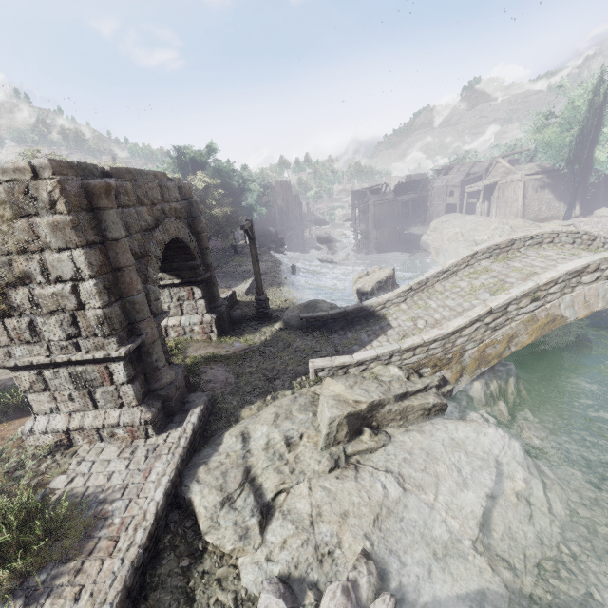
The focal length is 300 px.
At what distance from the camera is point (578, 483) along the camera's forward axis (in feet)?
24.7

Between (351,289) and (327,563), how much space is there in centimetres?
1983

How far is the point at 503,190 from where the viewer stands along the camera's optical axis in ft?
132

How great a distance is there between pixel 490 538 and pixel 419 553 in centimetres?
171

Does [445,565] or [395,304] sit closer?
[445,565]

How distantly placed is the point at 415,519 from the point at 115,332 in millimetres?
7304

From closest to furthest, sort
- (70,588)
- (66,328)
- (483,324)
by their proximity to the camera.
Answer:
(70,588)
(66,328)
(483,324)

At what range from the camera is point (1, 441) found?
7.32 m

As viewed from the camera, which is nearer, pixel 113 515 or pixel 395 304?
pixel 113 515

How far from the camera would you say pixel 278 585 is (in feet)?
15.8

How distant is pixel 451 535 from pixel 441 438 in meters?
2.13

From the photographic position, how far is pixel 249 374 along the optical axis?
33.6ft

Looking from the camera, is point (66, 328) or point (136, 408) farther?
point (136, 408)

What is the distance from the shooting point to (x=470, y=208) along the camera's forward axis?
52812 millimetres

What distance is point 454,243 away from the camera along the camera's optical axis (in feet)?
106

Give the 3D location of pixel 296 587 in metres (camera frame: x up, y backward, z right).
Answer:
(-4.72, -5.05, -0.12)

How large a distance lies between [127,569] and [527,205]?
154ft

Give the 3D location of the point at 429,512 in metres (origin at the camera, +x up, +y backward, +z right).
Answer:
(-4.29, -6.26, 2.59)

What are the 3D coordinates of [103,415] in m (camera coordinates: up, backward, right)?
(-2.61, -7.10, -4.69)

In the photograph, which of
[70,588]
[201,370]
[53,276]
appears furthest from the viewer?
[201,370]

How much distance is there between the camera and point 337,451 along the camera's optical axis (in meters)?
7.16

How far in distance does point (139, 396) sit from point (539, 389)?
42.6 ft

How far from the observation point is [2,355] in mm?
6590
